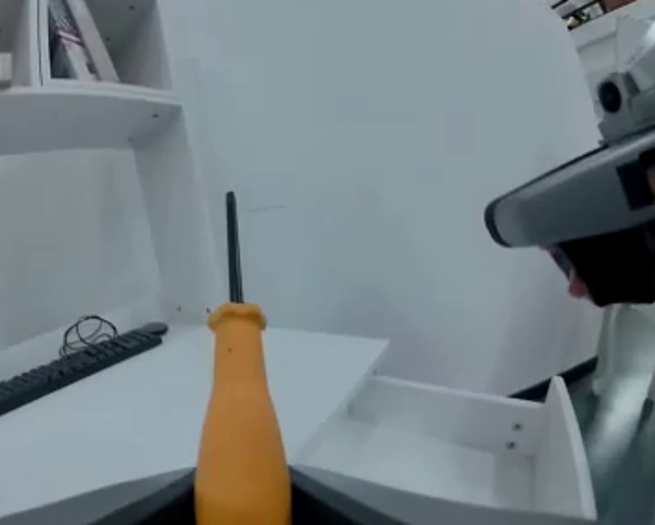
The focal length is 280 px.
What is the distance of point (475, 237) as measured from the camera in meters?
0.79

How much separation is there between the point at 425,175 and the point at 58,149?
0.91 m

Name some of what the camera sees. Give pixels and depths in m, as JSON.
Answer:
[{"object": "screwdriver", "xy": [246, 470], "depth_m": 0.058}, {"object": "open drawer", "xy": [441, 444], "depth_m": 0.360}]

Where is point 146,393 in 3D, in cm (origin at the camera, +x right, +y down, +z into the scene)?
(-23.5, 16.9, 28.7)

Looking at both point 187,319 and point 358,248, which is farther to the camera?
point 358,248

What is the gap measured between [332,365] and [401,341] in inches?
22.51

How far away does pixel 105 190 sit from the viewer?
2.210 feet

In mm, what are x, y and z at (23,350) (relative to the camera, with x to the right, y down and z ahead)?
(-617, 148, 336)

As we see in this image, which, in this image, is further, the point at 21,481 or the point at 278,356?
the point at 278,356

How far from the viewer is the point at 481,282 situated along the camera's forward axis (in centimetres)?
78.8

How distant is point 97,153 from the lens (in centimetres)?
65.6

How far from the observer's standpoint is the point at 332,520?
0.05 meters

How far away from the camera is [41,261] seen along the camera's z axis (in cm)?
59.9

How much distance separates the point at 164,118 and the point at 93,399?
0.59m

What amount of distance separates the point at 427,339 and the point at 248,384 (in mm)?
878

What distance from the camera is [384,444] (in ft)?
1.20

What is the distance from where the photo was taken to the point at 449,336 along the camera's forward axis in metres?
0.82

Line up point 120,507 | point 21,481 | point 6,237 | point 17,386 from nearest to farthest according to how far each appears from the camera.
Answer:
point 120,507 < point 21,481 < point 17,386 < point 6,237
